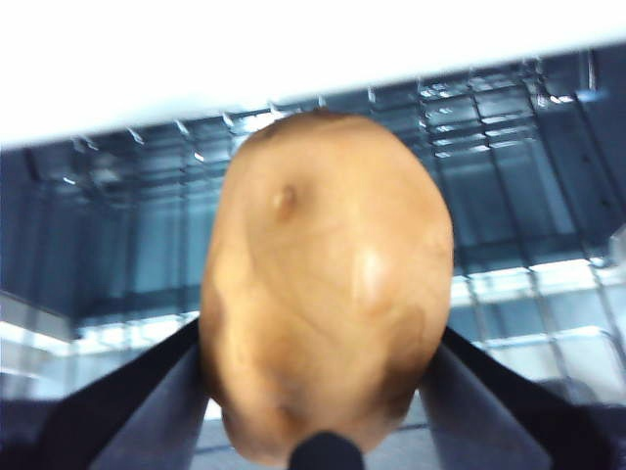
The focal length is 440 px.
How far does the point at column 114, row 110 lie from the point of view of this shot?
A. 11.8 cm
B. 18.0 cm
A
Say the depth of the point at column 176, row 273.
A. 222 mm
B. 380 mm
A
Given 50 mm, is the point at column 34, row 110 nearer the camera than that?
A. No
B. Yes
A
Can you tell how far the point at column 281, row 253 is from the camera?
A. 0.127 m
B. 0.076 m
B
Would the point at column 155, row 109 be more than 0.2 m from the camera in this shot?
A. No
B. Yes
A
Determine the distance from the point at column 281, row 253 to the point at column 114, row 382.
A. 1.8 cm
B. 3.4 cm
B
